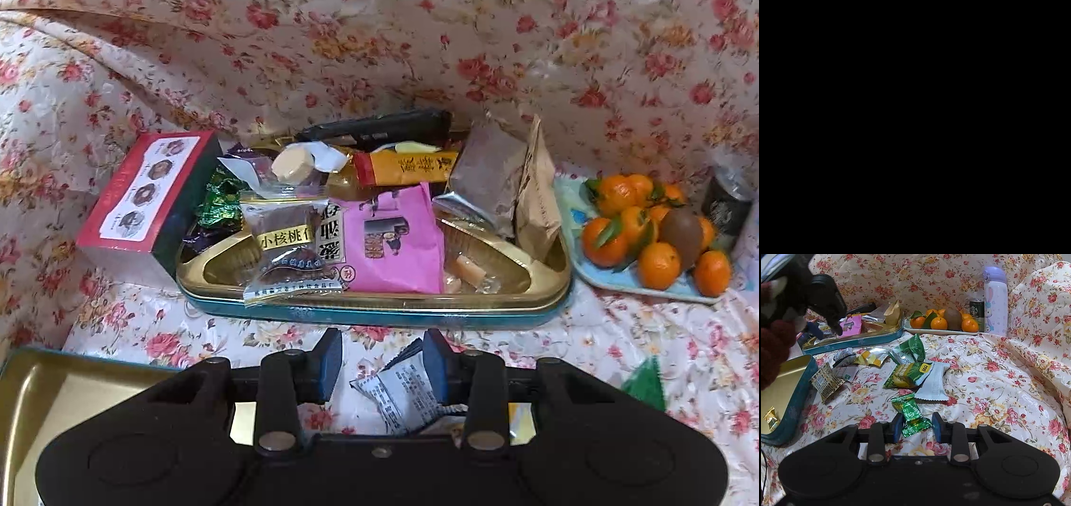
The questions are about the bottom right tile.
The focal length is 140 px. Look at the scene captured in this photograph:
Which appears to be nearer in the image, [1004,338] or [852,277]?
[1004,338]

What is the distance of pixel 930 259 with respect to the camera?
0.922 ft

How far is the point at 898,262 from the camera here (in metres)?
0.293

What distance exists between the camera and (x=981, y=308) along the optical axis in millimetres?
330

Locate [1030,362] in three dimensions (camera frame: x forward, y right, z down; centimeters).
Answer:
(19.9, 19.4, -3.2)

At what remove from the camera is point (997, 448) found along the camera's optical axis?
5.7 centimetres

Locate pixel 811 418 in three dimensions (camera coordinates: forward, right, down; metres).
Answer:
(0.170, -0.165, 0.057)

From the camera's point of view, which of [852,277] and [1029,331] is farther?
[852,277]

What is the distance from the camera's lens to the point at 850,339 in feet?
0.986

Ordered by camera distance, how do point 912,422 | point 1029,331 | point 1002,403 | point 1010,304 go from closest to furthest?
1. point 912,422
2. point 1002,403
3. point 1029,331
4. point 1010,304

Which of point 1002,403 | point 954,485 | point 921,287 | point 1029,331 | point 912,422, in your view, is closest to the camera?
point 954,485

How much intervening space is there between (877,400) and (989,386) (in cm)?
16.5

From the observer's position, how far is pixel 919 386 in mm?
202

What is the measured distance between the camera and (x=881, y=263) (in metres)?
0.292

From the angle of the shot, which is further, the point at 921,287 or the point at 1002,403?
the point at 921,287

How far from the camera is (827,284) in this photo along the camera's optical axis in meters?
0.120

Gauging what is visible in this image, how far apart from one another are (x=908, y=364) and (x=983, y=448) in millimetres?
169

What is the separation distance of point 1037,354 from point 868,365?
1.001 ft

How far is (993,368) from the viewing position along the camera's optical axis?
232mm

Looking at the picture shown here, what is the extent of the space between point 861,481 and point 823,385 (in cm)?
20.4

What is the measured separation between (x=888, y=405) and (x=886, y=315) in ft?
0.762

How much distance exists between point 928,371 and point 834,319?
0.546ft

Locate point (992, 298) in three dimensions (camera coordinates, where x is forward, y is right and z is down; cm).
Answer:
(27.5, 17.4, -19.7)
